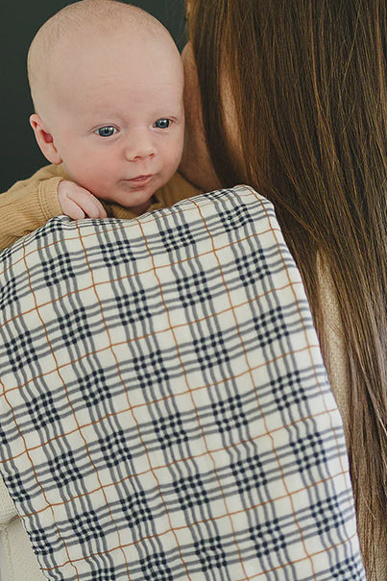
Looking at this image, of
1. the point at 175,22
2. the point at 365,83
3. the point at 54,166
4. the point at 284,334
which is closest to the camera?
the point at 284,334

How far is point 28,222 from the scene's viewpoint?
30.9 inches

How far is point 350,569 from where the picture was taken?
625 mm

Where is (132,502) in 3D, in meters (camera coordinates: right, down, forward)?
(-0.05, 0.16, 0.63)

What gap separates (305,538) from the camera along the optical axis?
611 mm

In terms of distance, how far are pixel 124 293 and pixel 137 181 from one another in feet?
0.84

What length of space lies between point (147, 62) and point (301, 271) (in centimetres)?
27

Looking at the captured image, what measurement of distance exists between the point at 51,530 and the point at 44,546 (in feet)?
0.05

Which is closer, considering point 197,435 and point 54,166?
point 197,435

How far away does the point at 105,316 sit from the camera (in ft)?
2.01

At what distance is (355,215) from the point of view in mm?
696

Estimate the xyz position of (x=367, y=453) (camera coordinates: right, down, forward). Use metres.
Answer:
(0.14, 0.13, 0.70)

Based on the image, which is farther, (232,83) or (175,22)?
(175,22)

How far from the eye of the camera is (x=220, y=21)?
30.6 inches

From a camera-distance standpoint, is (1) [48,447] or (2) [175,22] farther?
(2) [175,22]

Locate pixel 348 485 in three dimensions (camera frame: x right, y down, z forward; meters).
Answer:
(0.11, 0.14, 0.62)

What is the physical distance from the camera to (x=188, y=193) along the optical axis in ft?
2.99

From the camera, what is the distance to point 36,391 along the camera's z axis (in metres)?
0.63

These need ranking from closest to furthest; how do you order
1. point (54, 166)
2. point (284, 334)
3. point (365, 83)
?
point (284, 334) → point (365, 83) → point (54, 166)

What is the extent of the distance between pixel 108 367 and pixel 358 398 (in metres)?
0.20

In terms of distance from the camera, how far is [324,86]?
72 centimetres

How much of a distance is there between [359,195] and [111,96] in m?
0.26

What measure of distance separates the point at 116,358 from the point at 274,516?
0.53 feet
